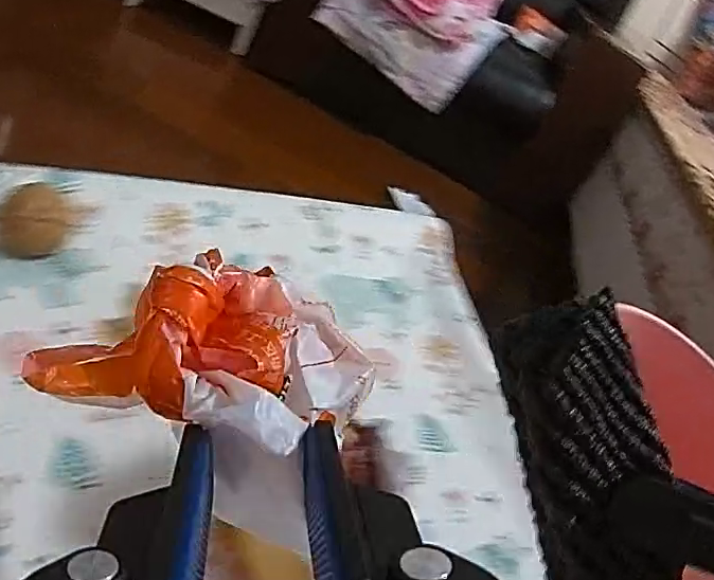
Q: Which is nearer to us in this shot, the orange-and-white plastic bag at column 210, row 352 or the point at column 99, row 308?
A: The orange-and-white plastic bag at column 210, row 352.
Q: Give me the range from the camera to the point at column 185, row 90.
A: About 147.4 centimeters.
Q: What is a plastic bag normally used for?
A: It is used for carrying or holding things such as shopping.
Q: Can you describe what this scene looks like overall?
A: A gripper reaches over a table with a pale patterned cover, where a crumpled orange and white plastic bag lies near a round brown object. Beyond the table are a reddish-brown floor and dark furniture with a pink and white cloth on it. Something pink and a dark textured cloth are on the right.
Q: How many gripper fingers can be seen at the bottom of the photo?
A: Two fingers
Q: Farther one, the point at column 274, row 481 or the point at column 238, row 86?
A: The point at column 238, row 86.
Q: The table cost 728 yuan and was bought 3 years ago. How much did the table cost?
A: 728 yuan
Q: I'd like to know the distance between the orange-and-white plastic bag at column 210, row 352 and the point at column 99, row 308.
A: About 18.0 centimeters.
